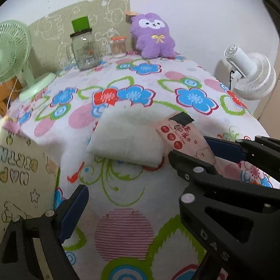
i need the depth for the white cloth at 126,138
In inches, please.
5.6 in

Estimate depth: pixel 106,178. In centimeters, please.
13.7 cm

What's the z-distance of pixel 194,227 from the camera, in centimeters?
4.6 cm

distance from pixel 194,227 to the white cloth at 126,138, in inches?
4.4 in

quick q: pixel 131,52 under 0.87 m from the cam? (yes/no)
yes

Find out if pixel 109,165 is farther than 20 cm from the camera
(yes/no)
no

